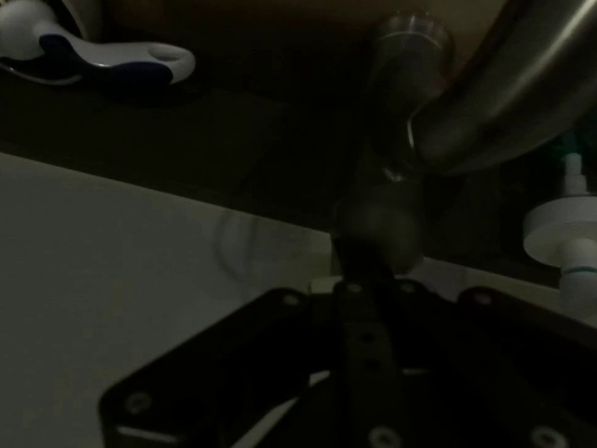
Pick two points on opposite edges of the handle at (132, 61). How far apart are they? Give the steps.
True span: about 10.9 cm
Edge pixels: (39, 44), (191, 73)
Apparent span = sqrt((191 - 39)^2 + (73 - 44)^2) = 155 px
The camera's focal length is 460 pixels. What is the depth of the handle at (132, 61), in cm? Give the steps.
Distance = focal length * true span / apparent span = 460 * 10.9 / 155 = 32.3 cm
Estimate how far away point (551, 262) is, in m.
0.29
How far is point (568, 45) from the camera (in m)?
0.10
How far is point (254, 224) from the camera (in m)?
0.36
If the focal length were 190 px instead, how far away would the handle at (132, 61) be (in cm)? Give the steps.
Distance = focal length * true span / apparent span = 190 * 10.9 / 155 = 13.4 cm
